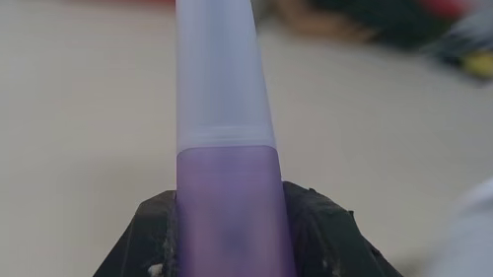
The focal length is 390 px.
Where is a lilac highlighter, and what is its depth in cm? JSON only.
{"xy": [234, 237], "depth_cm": 8.4}
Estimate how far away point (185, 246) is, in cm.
8.5
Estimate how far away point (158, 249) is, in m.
0.069
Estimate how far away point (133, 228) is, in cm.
7.6
